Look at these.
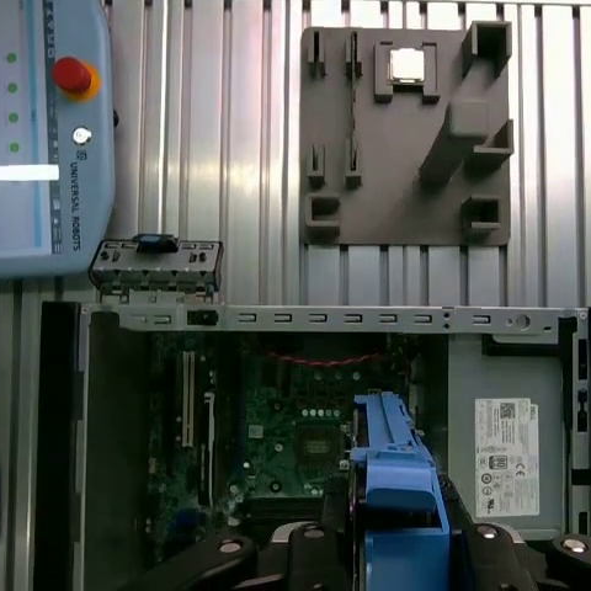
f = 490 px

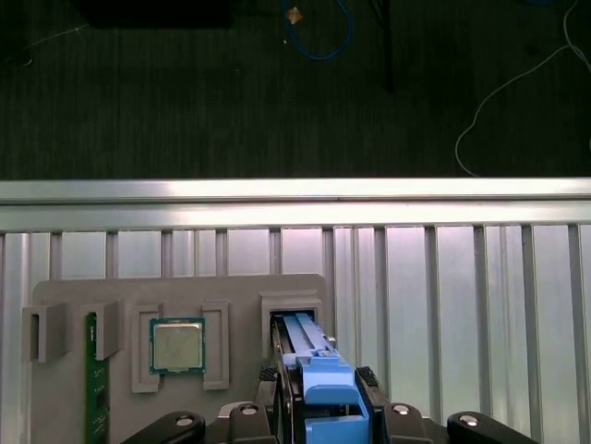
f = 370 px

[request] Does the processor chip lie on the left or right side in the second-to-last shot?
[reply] right
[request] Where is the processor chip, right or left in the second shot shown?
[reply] left
